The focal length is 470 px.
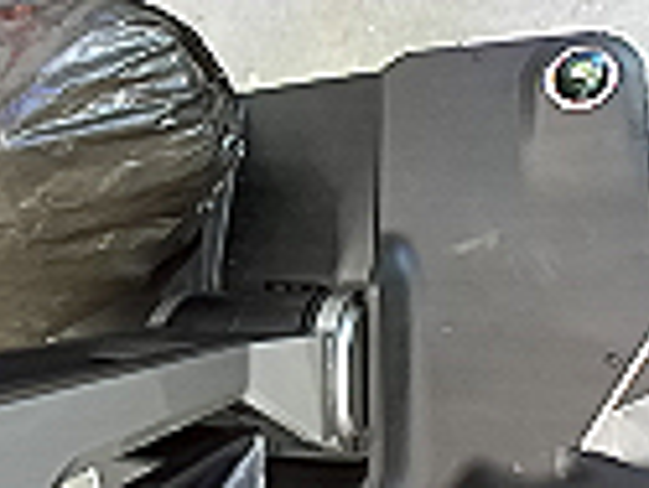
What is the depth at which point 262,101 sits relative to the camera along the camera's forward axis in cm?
54.5

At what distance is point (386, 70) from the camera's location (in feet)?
1.361

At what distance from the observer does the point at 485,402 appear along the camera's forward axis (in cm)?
36.6

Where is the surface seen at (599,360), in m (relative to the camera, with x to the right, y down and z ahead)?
(0.209, 0.089, 0.346)

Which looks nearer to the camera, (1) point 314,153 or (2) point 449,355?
(2) point 449,355

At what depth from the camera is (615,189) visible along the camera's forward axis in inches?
14.27

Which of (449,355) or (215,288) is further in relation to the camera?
(215,288)

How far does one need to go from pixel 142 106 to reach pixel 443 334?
278 millimetres

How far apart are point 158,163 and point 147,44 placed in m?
0.072

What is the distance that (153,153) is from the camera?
0.998 ft

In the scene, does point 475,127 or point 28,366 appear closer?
point 28,366

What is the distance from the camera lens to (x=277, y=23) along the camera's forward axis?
0.770 meters

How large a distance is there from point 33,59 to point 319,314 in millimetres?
231

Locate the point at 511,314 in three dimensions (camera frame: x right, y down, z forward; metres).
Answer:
(0.151, 0.057, 0.372)

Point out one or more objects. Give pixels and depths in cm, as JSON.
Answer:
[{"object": "trash bag", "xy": [54, 194], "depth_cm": 28.4}]

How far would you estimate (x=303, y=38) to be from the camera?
0.753 m

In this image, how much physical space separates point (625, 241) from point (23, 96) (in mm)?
418

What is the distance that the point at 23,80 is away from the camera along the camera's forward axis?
271mm
